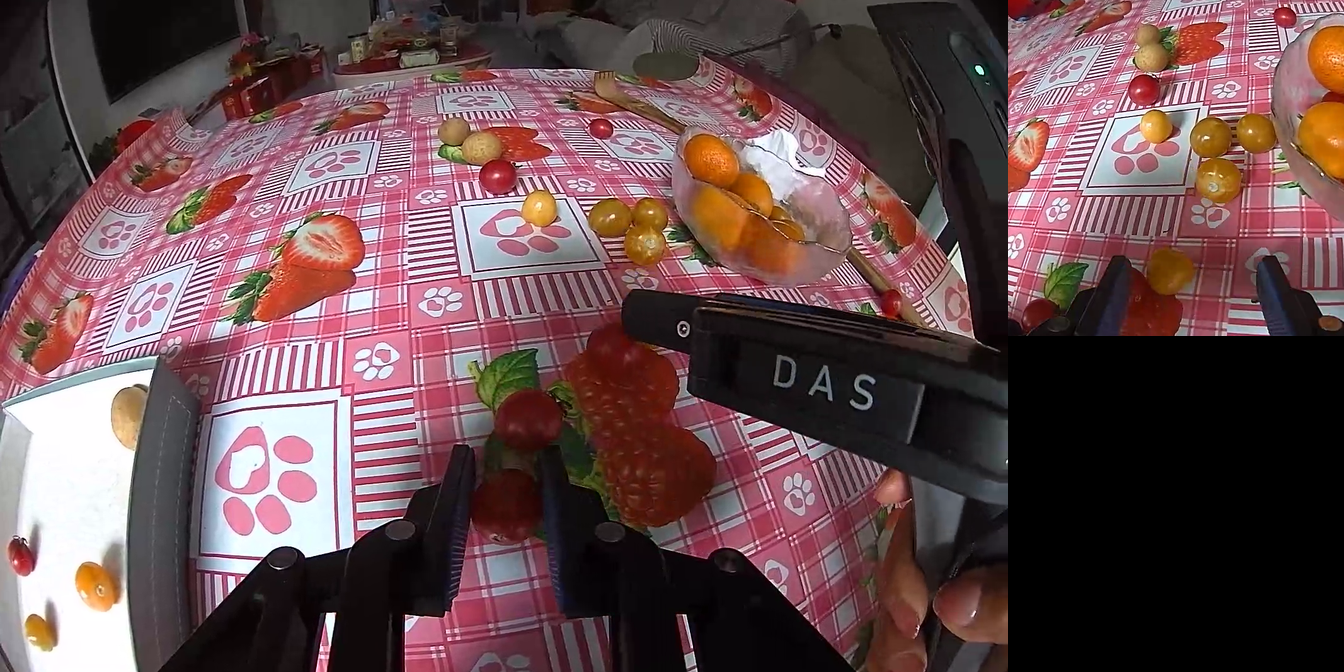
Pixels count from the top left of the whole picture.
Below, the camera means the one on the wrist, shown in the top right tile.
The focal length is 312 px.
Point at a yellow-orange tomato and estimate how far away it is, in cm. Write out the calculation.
Location: (1171, 271)
Edge pixels: (1147, 263), (1191, 281)
Size in pixels = sqrt((1191 - 1147)^2 + (281 - 263)^2) = 48 px
Physical size ≈ 2.0 cm
Distance = focal length * physical size / size in pixels = 312 * 2.0 / 48 = 13.0 cm
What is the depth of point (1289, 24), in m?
0.230
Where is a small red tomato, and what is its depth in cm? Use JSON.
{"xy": [1285, 16], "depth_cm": 22.5}
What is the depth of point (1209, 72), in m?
0.222
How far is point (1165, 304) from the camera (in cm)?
13.3
